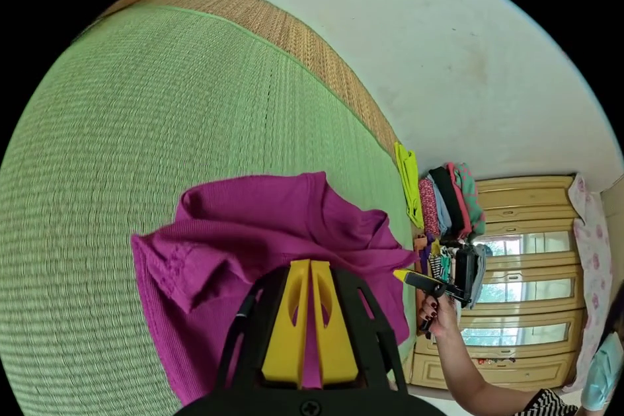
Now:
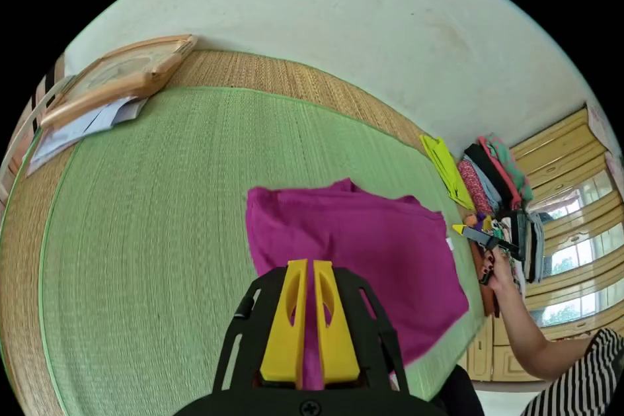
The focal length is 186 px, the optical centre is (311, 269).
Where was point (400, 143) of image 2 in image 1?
[378, 144]
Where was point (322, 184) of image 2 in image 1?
[282, 166]
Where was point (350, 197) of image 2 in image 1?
[320, 198]
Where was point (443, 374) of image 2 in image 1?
hidden
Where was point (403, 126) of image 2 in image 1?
[383, 128]
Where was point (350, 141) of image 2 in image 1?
[329, 123]
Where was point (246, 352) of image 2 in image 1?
on the gripper
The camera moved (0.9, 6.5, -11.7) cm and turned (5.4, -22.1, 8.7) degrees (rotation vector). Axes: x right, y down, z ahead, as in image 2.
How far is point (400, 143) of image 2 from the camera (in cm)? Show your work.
Same point in image 1: (378, 144)
Lens distortion: too large to triangulate
Estimated depth ≈ 56.7 cm
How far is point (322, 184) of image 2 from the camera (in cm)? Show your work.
Same point in image 1: (282, 166)
Lens distortion: too large to triangulate
Estimated depth ≈ 33.8 cm
